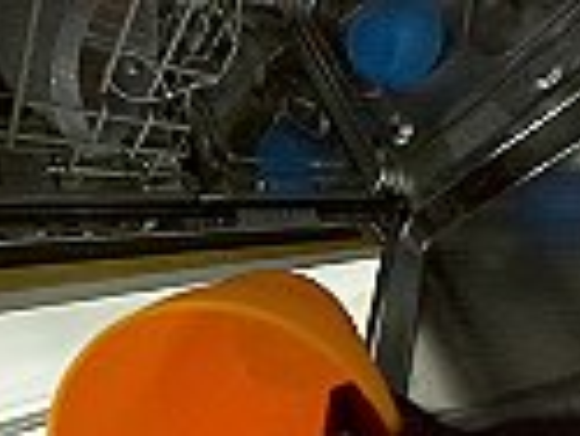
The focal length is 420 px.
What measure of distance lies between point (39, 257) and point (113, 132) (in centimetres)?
12.4

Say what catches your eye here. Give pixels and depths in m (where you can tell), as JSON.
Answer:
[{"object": "blue bowl", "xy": [396, 39], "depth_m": 0.615}, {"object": "wire rack", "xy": [146, 104]}]

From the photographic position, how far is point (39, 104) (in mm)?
302

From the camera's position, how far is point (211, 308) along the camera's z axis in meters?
0.120

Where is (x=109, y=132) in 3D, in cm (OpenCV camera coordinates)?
(-15.8, -7.5, 37.1)

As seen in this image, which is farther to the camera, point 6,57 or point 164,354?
point 6,57

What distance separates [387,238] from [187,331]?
1.587 ft

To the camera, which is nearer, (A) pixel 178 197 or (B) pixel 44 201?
(B) pixel 44 201

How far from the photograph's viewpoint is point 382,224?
63.2 cm

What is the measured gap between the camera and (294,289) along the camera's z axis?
134mm

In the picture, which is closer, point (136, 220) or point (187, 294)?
point (187, 294)

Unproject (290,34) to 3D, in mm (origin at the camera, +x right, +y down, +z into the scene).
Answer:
(0, -315, 719)

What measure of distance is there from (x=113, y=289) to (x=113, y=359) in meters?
0.294

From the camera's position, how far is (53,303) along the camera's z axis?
1.177ft

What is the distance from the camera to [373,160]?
26.17 inches

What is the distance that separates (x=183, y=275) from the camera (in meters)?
0.430

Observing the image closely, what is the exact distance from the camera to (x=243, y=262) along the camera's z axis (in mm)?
487

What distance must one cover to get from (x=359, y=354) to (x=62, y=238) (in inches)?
13.43
